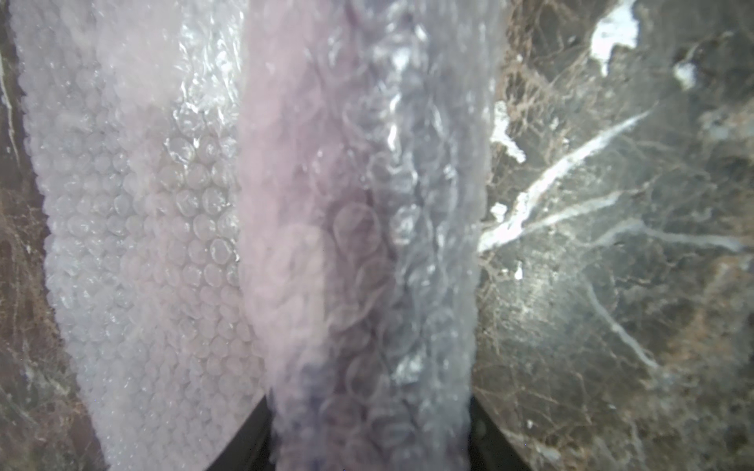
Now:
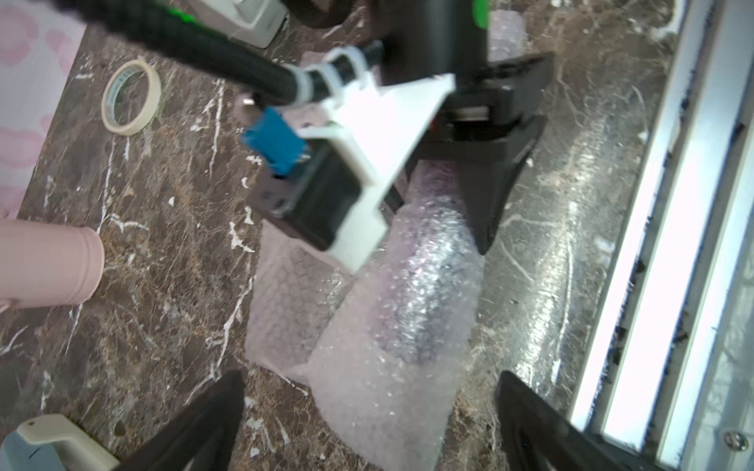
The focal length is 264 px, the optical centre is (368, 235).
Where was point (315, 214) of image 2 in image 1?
moved
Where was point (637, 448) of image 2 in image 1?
out of view
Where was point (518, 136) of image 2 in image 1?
moved
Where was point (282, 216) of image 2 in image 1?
moved
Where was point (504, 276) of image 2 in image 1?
[589, 356]
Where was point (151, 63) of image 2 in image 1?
out of view
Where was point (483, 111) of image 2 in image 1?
moved
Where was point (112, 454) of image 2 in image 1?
out of view
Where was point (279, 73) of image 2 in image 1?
moved
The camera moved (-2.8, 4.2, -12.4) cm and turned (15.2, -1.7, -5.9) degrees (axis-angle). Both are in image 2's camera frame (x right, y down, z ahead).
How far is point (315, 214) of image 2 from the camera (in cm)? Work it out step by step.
In image 1: it moved, so can't triangulate
Estimated depth ≈ 8.9 cm
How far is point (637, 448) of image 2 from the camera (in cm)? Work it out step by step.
In image 1: out of view, so can't triangulate
Estimated depth ≈ 16.7 cm
